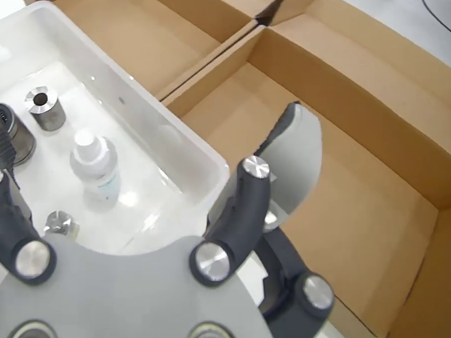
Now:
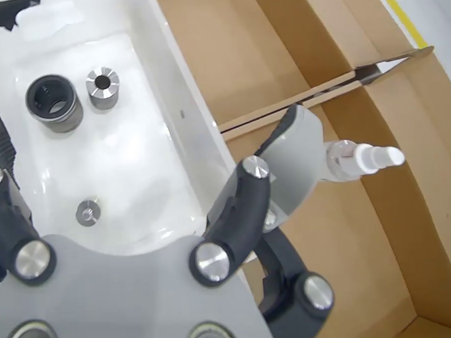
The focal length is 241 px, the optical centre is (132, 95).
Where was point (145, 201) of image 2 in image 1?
[119, 199]
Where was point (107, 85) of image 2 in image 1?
[46, 101]
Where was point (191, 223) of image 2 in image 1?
[172, 203]
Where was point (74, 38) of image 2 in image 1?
[10, 77]
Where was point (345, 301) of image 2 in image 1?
[354, 221]
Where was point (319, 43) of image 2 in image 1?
[220, 12]
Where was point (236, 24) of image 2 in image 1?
[152, 25]
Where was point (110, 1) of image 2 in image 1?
[30, 32]
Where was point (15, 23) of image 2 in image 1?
out of view
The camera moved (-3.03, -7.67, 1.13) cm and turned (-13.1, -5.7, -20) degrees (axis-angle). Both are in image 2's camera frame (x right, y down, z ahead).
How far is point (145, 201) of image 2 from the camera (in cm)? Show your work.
Same point in image 1: (119, 199)
Lens distortion: small
Without the rotation = (119, 199) rotated by (13.1, 5.7, 20) degrees = (119, 133)
Shift in y = 133 - 201 = -68 px
Pixels from centre = 133 - 95 = 38 px
Depth = (focal length × move down - pixels from centre × move ahead) / shift = (241 × (-7.67) - 38 × 1.13) / (-68) = (-1848.47 - 42.94) / (-68) = -1891.41 / (-68) = 27.8 cm
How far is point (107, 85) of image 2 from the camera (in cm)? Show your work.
Same point in image 1: (46, 101)
Lens distortion: small
Without the rotation = (46, 101) rotated by (13.1, 5.7, 20) degrees = (82, 21)
Shift in y = 21 - 85 = -64 px
Pixels from centre = 21 - 95 = -74 px
Depth = (focal length × move down - pixels from centre × move ahead) / shift = (241 × (-7.67) - (-74) × 1.13) / (-64) = (-1848.47 - (-83.62)) / (-64) = -1764.85 / (-64) = 27.6 cm
